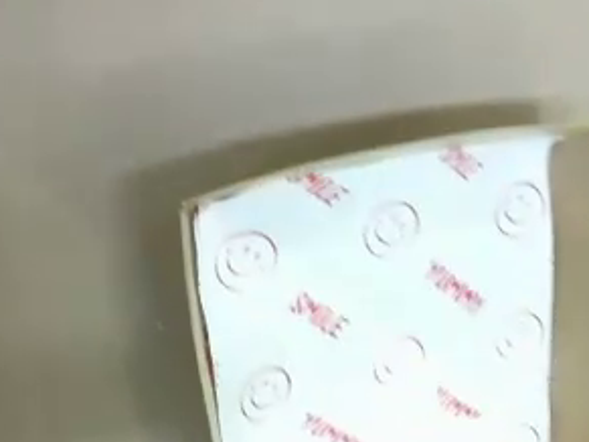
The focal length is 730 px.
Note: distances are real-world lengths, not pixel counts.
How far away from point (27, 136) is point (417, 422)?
0.514 feet

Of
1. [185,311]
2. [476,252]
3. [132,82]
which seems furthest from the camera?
[476,252]

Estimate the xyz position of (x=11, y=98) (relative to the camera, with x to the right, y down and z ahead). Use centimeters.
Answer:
(-7.3, -3.3, 17.9)

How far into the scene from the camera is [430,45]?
21.0 cm

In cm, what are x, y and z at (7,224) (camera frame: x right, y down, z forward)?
(-7.7, 0.0, 18.7)

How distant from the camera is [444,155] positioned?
21.6 cm

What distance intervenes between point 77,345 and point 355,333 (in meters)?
0.09

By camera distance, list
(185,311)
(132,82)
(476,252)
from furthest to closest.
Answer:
1. (476,252)
2. (185,311)
3. (132,82)

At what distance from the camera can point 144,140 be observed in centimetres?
19.3

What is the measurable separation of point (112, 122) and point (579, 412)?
18.5 centimetres

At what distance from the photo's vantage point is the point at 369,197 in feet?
0.70

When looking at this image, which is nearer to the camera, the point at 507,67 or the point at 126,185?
the point at 126,185

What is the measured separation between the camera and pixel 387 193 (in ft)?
0.71

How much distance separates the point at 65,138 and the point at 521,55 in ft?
0.45

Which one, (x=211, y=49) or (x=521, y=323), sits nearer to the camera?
(x=211, y=49)

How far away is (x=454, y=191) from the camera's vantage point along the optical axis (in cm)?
22.3

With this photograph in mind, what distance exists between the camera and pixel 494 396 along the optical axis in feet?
0.81

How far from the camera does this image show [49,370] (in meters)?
0.20

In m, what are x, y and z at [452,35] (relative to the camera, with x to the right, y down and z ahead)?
(0.047, -0.055, 0.211)

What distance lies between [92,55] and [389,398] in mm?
142

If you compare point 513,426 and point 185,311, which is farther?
point 513,426

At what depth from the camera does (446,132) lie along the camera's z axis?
21.9 centimetres

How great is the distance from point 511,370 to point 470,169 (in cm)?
7.5
